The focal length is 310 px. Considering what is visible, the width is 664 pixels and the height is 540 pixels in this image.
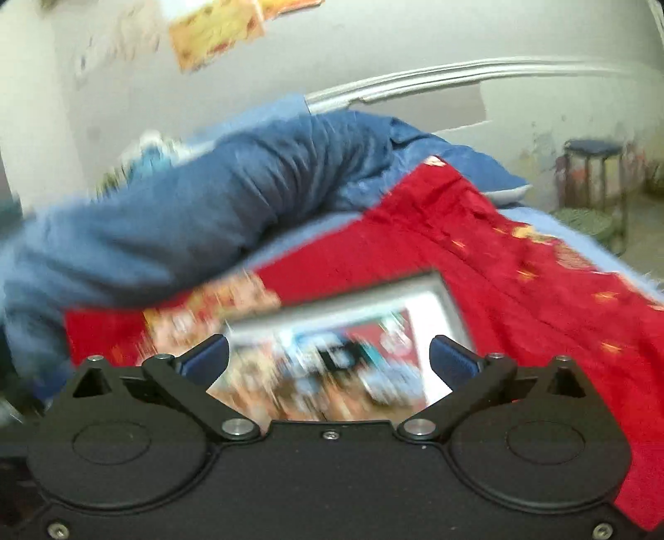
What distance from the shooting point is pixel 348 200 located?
2.568ft

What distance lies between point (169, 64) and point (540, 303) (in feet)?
4.577

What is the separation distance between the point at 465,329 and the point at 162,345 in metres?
0.490

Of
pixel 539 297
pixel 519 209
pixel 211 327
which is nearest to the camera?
pixel 539 297

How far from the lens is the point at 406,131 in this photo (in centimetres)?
81.2

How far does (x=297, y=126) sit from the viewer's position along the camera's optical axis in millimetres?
681

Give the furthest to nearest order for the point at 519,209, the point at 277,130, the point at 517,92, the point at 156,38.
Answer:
the point at 517,92
the point at 156,38
the point at 277,130
the point at 519,209

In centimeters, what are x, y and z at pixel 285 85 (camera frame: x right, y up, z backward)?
(-17.0, 66.2, -102.7)

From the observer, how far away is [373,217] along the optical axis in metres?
0.657

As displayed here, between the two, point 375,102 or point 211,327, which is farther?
point 375,102

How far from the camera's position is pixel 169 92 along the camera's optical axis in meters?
0.997

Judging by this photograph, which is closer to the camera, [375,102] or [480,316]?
[480,316]

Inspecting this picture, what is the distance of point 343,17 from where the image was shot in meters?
0.909

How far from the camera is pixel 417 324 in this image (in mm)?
347

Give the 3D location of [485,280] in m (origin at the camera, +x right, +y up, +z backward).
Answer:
(0.207, -0.025, -0.377)

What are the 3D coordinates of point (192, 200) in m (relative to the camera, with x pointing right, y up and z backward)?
(-0.292, 0.128, -0.600)

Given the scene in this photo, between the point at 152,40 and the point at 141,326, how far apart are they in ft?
3.827

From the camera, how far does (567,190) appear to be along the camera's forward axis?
1.118m

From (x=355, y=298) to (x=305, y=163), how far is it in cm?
42.0

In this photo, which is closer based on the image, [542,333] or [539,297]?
[542,333]

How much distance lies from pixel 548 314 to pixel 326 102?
104.6 cm

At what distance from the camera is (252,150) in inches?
25.53

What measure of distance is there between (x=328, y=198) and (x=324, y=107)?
481mm
